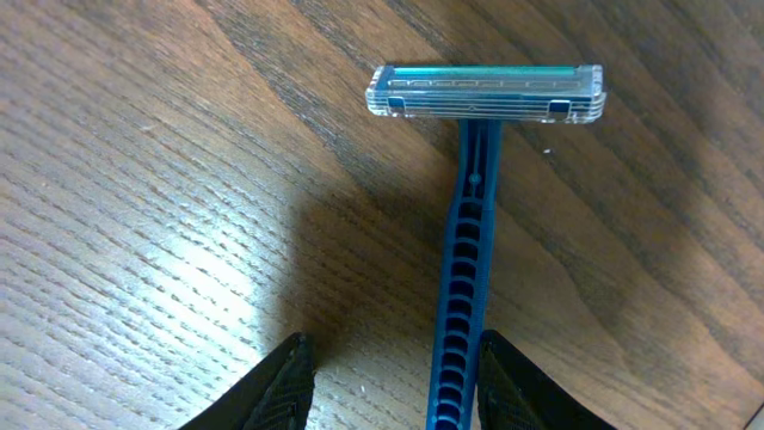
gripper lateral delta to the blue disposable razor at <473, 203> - right 0.02 m
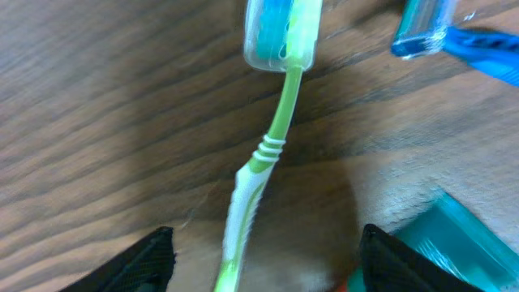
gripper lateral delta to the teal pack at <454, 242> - right 0.07 m
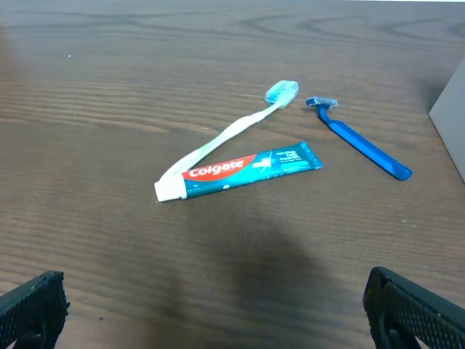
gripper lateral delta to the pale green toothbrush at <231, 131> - right 0.02 m
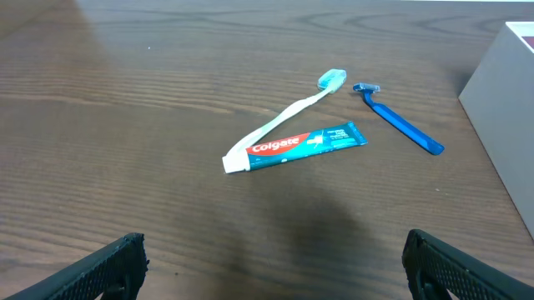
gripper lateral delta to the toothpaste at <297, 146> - right 0.03 m
